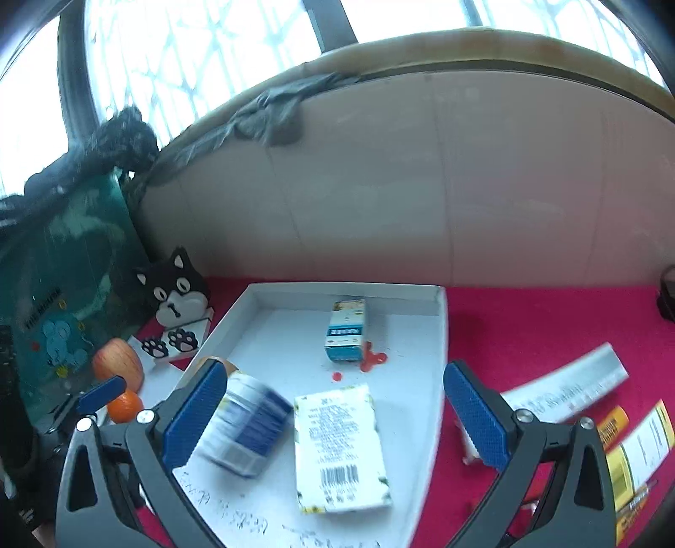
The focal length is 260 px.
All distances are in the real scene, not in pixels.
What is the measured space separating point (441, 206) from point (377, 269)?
0.116 metres

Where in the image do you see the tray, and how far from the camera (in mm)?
(441,337), 207 mm

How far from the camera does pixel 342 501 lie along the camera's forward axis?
0.399ft

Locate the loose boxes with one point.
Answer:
[565,390]

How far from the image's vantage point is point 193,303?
13.63 inches

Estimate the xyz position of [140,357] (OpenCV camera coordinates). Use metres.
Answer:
(-0.329, 0.123, 0.334)

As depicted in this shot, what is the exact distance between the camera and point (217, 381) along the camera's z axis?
0.097 m

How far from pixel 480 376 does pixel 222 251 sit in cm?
41.4

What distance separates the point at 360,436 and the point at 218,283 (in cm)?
39.3

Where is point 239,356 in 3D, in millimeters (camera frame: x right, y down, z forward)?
(-118, 89, 295)

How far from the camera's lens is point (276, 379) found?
10.13 inches

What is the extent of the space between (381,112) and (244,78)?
400 millimetres

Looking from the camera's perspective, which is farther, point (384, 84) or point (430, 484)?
point (384, 84)

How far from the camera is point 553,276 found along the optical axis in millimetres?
233

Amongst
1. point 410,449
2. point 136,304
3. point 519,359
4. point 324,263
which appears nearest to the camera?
point 410,449

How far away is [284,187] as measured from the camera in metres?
0.296

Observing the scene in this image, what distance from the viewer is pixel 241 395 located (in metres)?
0.184

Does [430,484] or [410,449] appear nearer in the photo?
[430,484]

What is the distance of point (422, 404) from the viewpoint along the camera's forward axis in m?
0.196
